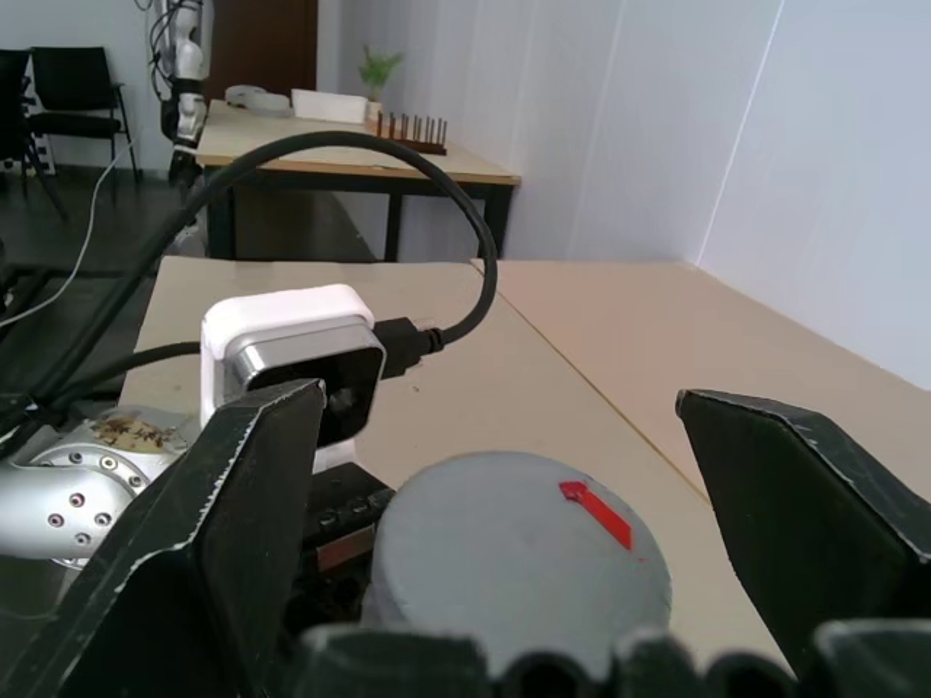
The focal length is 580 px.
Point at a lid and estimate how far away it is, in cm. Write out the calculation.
Location: (521, 563)
Opposite edges: (375, 540), (672, 592)
Size in pixels = √((672 - 375)² + (592 - 540)²) = 302 px
Physical size ≈ 4.9 cm
Distance from the camera = focal length × physical size / size in pixels = 580 × 4.9 / 302 = 9.4 cm
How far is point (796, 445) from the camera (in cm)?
7.2
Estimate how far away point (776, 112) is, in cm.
76.4
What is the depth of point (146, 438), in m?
0.212
